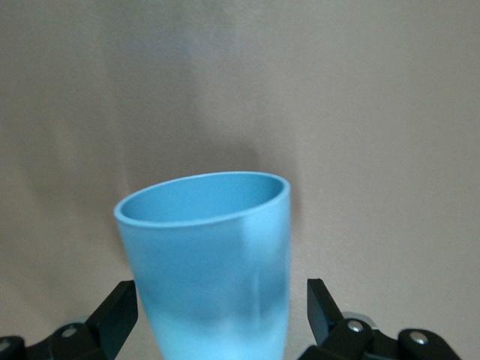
1. Would the jaws have to travel up or down in the wrist-cam image to be aimed directly at the cup?
Go up.
